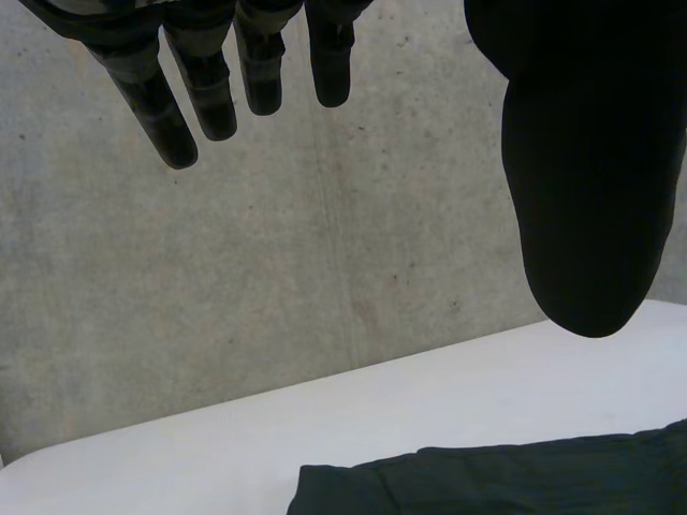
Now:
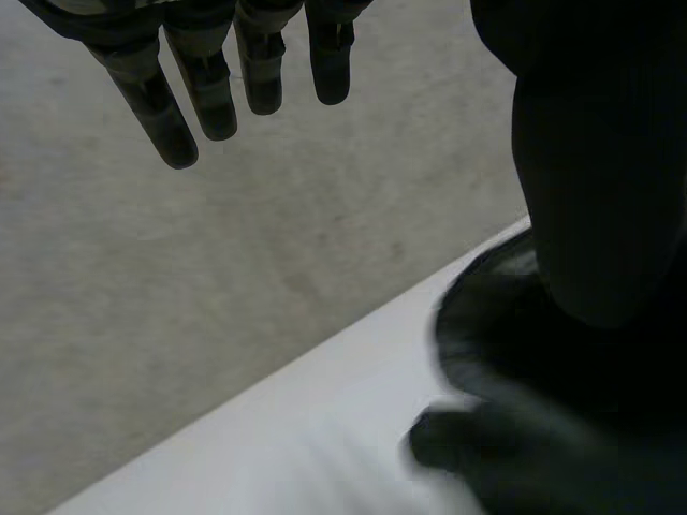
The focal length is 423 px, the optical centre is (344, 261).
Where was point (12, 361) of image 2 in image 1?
[134, 302]
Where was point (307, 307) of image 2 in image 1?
[364, 332]
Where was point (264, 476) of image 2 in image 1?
[304, 455]
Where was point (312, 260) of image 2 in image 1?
[381, 294]
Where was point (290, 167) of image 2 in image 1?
[385, 213]
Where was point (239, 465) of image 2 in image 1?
[284, 440]
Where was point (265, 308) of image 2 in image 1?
[330, 322]
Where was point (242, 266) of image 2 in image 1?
[322, 282]
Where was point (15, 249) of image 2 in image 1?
[164, 220]
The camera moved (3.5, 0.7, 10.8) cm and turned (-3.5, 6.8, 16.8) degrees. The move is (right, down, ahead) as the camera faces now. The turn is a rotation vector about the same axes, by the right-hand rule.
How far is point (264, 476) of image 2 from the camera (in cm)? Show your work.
In image 1: (304, 455)
Lens distortion: small
Corrected for the turn = (304, 455) rotated by (3.5, -6.8, -16.8) degrees = (309, 437)
Shift in x = 309 − 264 = 45 px
Pixels from centre = 309 − 344 = -35 px
Depth = (focal length × move right − pixels from centre × move ahead) ÷ shift = (423 × 3.5 − (-35) × 10.8) ÷ 45 = (1480.5 − (-378)) ÷ 45 = 1858.5 ÷ 45 = 41.3 cm
